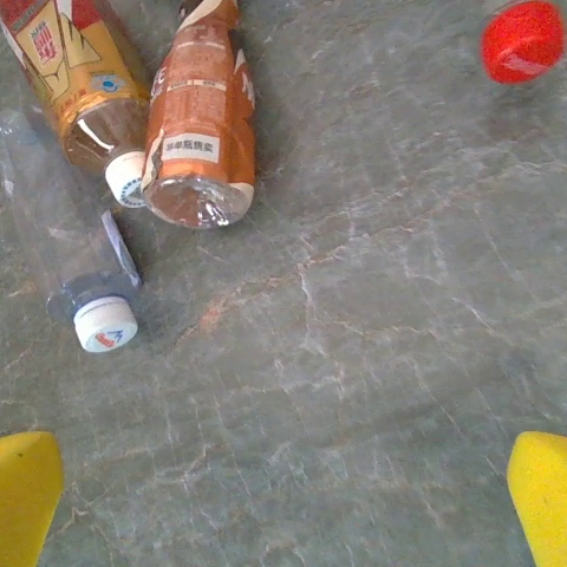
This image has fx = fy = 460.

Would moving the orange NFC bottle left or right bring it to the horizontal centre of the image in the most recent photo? Right.
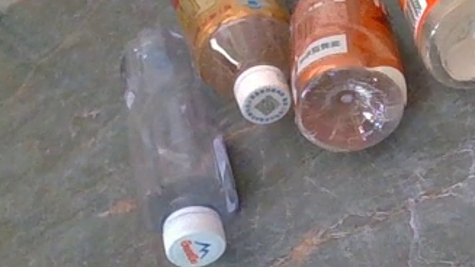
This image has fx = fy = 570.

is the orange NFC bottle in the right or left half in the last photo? Right.
